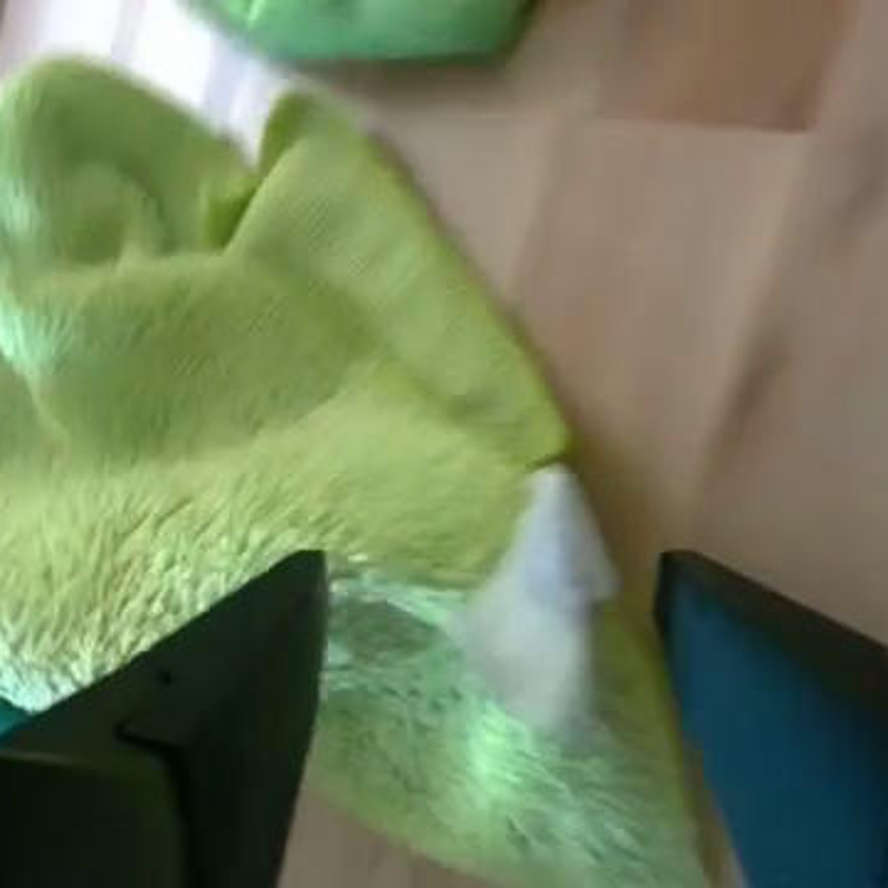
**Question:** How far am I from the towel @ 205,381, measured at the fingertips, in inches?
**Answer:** Distance is 3.4 in.

